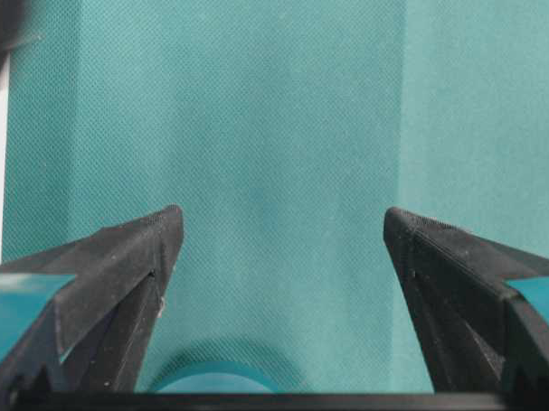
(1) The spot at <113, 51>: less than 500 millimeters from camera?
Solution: Yep
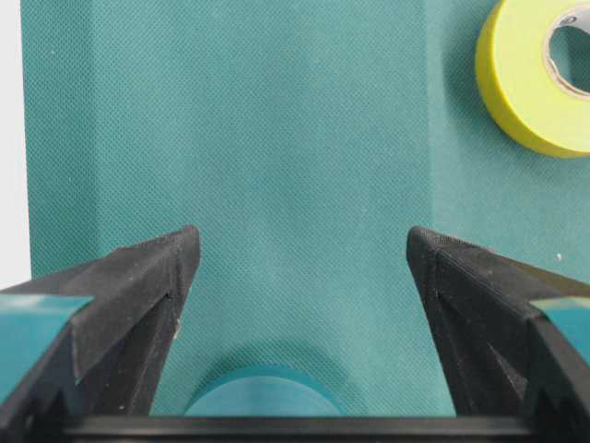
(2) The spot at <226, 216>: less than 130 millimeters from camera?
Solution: Nope
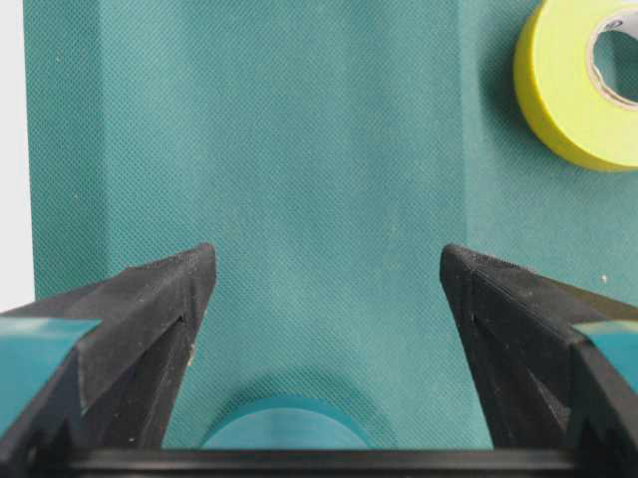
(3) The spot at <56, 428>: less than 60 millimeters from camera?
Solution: Nope
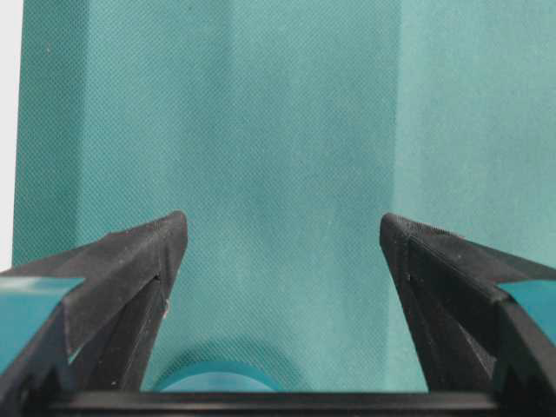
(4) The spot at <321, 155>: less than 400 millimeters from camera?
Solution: Yep
